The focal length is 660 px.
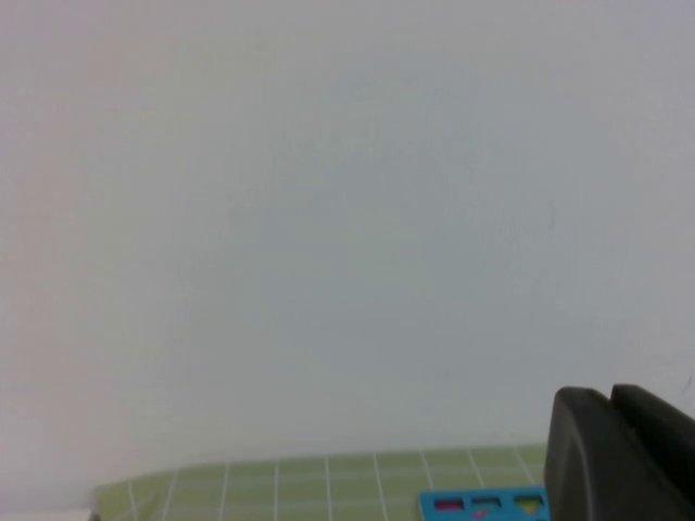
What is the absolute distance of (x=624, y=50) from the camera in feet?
1.872

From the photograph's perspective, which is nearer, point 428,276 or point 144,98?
point 144,98

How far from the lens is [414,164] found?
0.591 m

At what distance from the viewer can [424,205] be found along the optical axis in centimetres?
60.7

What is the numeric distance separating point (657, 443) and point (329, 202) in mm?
514

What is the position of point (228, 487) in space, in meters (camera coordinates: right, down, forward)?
(-0.117, 0.213, 0.639)

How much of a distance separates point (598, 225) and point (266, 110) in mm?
327

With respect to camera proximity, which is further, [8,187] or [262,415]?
[262,415]

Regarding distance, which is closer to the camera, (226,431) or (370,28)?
(370,28)

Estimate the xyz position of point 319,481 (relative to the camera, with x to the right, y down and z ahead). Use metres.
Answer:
(-0.030, 0.210, 0.649)

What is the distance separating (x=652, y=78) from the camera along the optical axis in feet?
1.907

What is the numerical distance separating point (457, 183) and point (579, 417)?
51.5cm

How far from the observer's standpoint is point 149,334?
0.630 m

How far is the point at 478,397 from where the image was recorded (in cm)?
69.0

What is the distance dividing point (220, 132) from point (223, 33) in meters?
0.080

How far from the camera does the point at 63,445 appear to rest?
2.168 ft

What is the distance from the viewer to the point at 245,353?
646 millimetres

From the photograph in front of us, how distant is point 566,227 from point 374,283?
0.189 meters

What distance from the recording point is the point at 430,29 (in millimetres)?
553

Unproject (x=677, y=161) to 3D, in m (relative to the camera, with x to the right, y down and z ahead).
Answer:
(0.300, -0.097, 0.612)

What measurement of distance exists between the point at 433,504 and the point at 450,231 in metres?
0.251
